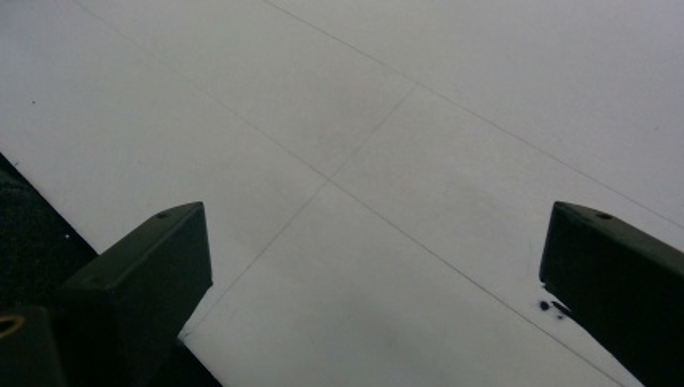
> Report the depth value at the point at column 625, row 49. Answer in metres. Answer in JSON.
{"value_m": 0.242}
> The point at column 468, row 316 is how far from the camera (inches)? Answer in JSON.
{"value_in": 6.5}
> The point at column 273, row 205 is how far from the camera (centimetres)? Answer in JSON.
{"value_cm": 19.4}
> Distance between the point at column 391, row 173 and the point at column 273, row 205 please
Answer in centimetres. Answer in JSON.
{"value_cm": 6.9}
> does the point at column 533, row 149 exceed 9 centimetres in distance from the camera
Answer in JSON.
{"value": true}
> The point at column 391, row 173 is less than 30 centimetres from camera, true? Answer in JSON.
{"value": true}
